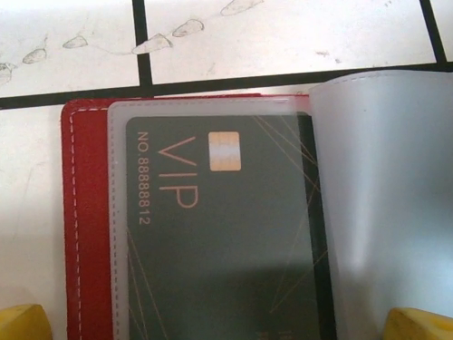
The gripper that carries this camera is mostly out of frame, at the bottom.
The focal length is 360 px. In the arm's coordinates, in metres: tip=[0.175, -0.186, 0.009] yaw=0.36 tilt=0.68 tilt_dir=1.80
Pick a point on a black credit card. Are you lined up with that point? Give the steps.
Black credit card: at (226, 253)
Going straight down, the gripper lands at: (215, 324)
Error right in the image ≈ 0.003 m
Error up in the image ≈ 0.018 m
Image right, in the arm's axes = (cos(yaw), sin(yaw)) = (cos(0.36), sin(0.36)) = (0.936, 0.352)
Image up, in the arm's axes = (-sin(yaw), cos(yaw)) = (-0.352, 0.936)
Move = error right × image right + error up × image up = 0.003 × (0.936, 0.352) + 0.018 × (-0.352, 0.936) = (-0.004, 0.018) m
New position = tip + move = (0.175, -0.186) + (-0.004, 0.018) = (0.171, -0.168) m
Distance to move = √((-0.004)² + 0.018²) = 0.018 m
Lined up (within 0.02 m)? 0.018 < 0.02, so yes
